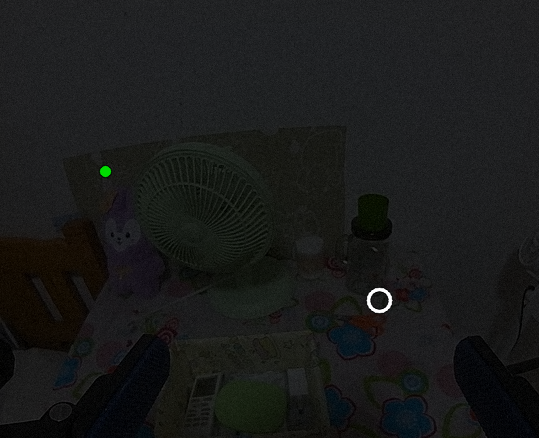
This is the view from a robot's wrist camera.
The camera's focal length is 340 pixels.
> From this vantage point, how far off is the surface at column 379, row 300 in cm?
59.6 centimeters
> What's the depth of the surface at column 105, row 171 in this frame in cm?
65.9 centimeters
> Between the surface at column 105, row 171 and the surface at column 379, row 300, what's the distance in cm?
60.3 centimeters
